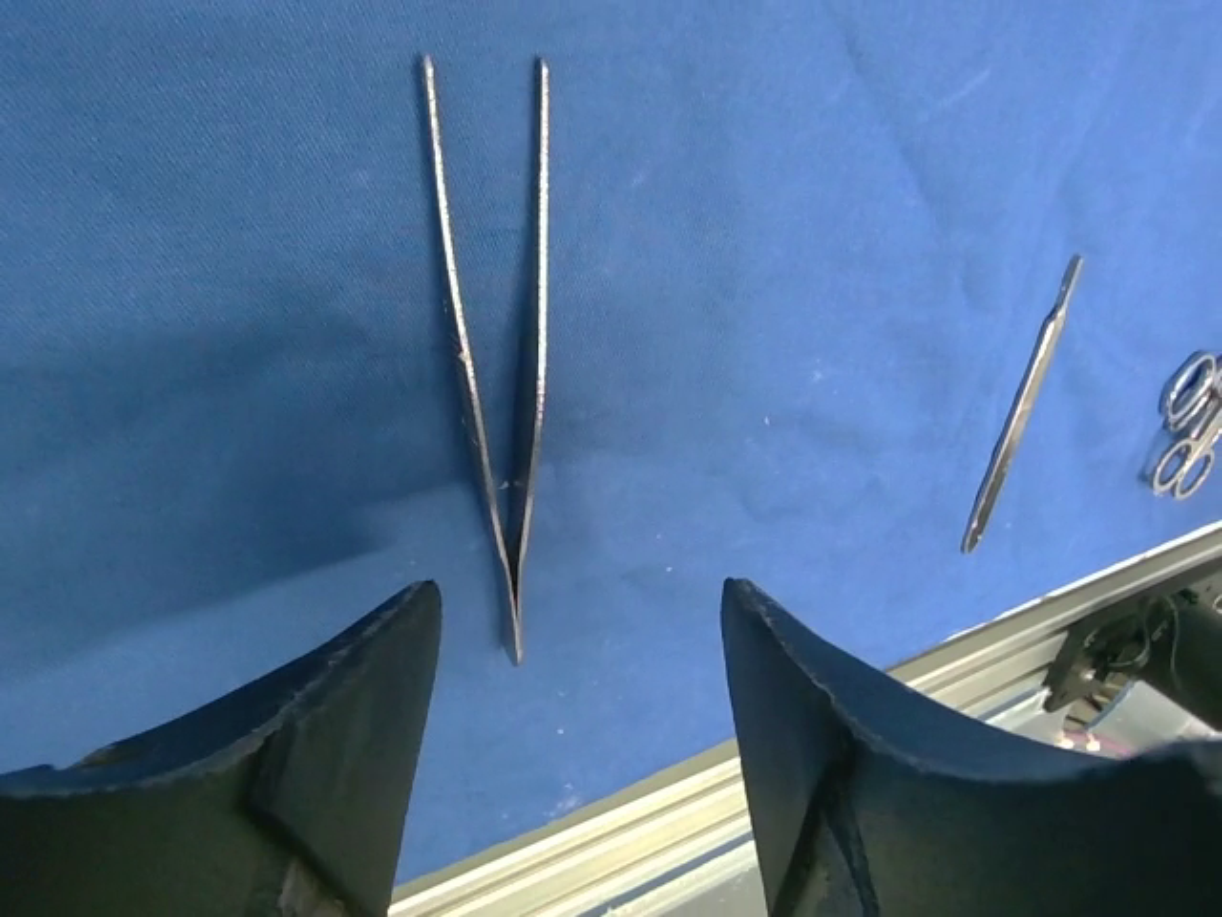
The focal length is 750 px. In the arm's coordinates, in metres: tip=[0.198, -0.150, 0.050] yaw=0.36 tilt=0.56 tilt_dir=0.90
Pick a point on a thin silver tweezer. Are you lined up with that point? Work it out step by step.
Thin silver tweezer: pixel (510, 533)
Where the gripper would land: (520, 505)
Error right in the picture ≈ -0.002 m
Error up in the picture ≈ -0.009 m
Picture right, in the arm's axes = (cos(yaw), sin(yaw)) = (cos(0.36), sin(0.36)) = (0.936, 0.352)
Picture up, in the arm's axes = (-sin(yaw), cos(yaw)) = (-0.352, 0.936)
Move = error right × picture right + error up × picture up = -0.002 × (0.936, 0.352) + (-0.009) × (-0.352, 0.936) = (0.001, -0.009) m
Target = tip + move = (0.198, -0.150) + (0.001, -0.009) = (0.199, -0.159) m
Distance to move = √(0.001² + (-0.009)²) = 0.009 m
Lined up (within 0.02 m)? 0.009 < 0.02, so yes
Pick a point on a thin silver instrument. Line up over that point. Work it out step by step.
Thin silver instrument: pixel (1051, 333)
Where the gripper would land: (520, 505)
Error right in the picture ≈ 0.196 m
Error up in the picture ≈ 0.004 m
Picture right, in the arm's axes = (cos(yaw), sin(yaw)) = (cos(0.36), sin(0.36)) = (0.936, 0.352)
Picture up, in the arm's axes = (-sin(yaw), cos(yaw)) = (-0.352, 0.936)
Move = error right × picture right + error up × picture up = 0.196 × (0.936, 0.352) + 0.004 × (-0.352, 0.936) = (0.182, 0.073) m
Target = tip + move = (0.198, -0.150) + (0.182, 0.073) = (0.380, -0.077) m
Distance to move = √(0.182² + 0.073²) = 0.196 m
Lined up before the move (within 0.02 m)? 0.196 ≥ 0.02, so no
